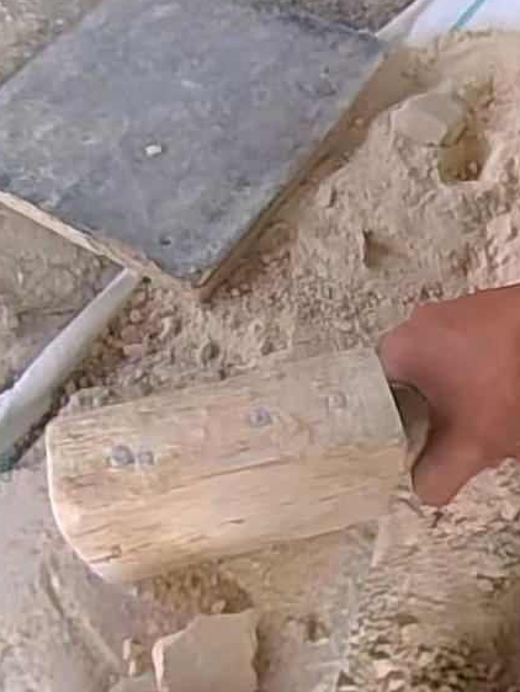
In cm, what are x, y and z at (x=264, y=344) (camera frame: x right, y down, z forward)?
(0.3, -0.2, 50.5)

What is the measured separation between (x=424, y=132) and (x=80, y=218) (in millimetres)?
234

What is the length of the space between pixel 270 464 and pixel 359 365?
57 millimetres

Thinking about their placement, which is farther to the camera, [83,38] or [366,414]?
[83,38]

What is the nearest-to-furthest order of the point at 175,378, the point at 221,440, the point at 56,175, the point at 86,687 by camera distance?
the point at 221,440 → the point at 86,687 → the point at 175,378 → the point at 56,175

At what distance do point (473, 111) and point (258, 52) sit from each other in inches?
6.43

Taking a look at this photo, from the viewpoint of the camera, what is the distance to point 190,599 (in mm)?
432

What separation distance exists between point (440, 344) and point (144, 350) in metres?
0.212

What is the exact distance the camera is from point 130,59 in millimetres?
620

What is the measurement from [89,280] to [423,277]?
8.74 inches

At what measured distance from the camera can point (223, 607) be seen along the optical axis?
16.98 inches

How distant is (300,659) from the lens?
421mm

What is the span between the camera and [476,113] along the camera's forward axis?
58.4cm

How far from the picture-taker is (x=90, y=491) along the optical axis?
1.131 feet

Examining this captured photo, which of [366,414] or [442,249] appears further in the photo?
[442,249]

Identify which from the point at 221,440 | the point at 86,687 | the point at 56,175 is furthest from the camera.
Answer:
the point at 56,175

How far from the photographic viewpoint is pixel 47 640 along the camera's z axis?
1.393ft

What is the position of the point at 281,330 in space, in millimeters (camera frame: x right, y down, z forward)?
(13, -10, 508)

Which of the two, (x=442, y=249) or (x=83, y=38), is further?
(x=83, y=38)

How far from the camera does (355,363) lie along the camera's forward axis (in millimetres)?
366

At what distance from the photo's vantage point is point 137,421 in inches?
14.04

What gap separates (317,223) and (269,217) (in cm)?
3.1

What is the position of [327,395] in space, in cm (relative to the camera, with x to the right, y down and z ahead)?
(2.8, 2.0, 35.9)
